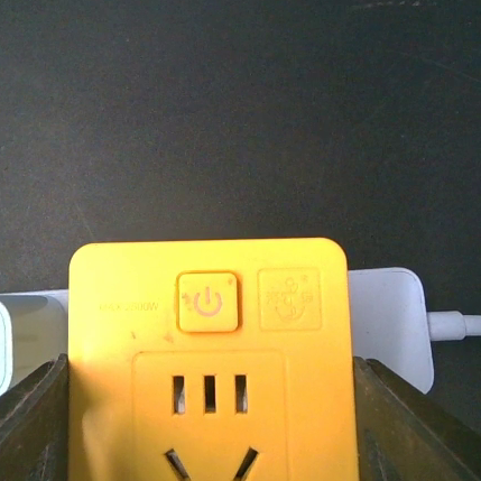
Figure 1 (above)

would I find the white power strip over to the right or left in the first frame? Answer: right
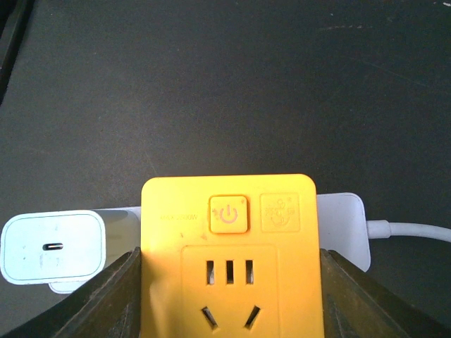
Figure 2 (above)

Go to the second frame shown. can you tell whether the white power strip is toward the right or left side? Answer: right
